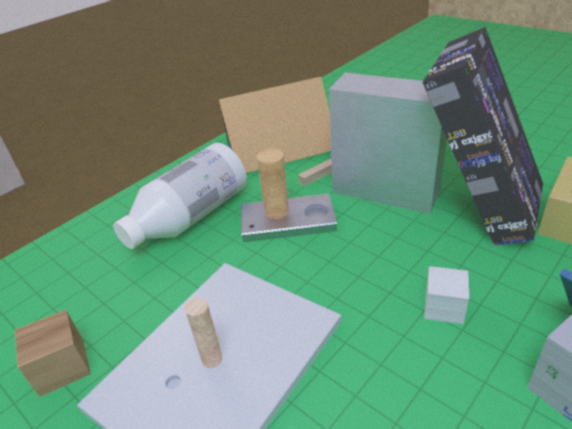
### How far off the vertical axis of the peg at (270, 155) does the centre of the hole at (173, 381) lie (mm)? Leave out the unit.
210

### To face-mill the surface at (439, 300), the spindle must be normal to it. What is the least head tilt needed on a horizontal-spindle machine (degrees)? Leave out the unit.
0

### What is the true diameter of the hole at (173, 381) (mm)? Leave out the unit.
12

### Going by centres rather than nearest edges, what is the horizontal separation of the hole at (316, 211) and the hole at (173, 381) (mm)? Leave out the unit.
224

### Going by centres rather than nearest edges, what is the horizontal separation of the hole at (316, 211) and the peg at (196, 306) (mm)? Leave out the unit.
195

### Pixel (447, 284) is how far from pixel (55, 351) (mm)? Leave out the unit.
301

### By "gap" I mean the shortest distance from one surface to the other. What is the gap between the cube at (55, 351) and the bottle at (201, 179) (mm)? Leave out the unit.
93

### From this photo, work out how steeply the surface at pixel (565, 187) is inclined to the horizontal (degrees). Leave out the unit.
0

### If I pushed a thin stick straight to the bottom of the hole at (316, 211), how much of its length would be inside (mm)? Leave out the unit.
6

